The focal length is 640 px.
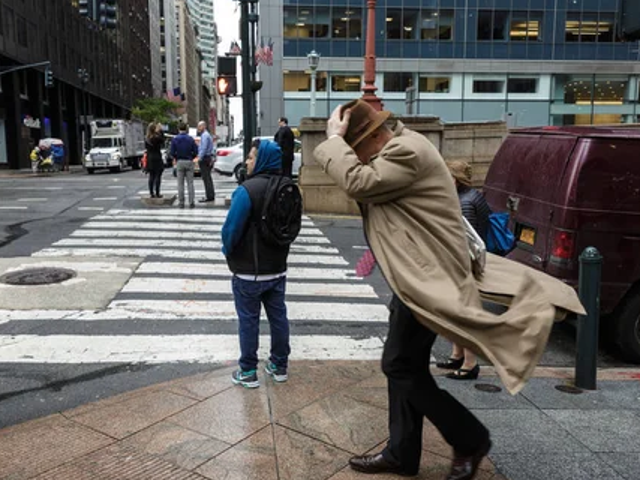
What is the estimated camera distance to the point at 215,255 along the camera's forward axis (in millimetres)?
10143

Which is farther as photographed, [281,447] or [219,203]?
[219,203]

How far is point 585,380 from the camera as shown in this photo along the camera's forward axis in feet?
15.9

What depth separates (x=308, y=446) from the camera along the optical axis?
147 inches

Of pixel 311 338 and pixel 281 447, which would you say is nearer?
pixel 281 447

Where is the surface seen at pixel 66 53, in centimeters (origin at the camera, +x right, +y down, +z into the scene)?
(-2439, -1796, 6134)

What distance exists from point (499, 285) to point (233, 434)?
1874mm

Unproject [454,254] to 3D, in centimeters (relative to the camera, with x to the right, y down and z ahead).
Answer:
(62, 7, 295)

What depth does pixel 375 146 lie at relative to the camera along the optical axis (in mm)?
3127

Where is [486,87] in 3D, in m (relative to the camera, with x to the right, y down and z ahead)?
(12.76, -11.68, 49.49)

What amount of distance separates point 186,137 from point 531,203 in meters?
10.9

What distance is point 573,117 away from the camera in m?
50.6

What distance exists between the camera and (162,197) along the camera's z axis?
17823mm

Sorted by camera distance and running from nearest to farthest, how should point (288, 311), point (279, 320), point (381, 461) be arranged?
point (381, 461) → point (279, 320) → point (288, 311)

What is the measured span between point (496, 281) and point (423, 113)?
46467mm

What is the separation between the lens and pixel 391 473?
342 cm

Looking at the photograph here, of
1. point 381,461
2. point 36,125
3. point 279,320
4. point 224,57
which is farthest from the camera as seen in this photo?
point 36,125

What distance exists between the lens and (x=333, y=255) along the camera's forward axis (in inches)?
424

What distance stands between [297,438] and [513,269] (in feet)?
5.36

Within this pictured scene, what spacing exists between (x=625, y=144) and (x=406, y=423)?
3.67 m

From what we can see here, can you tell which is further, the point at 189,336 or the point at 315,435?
the point at 189,336

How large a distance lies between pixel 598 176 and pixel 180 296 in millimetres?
4714

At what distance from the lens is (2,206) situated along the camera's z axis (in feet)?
53.1
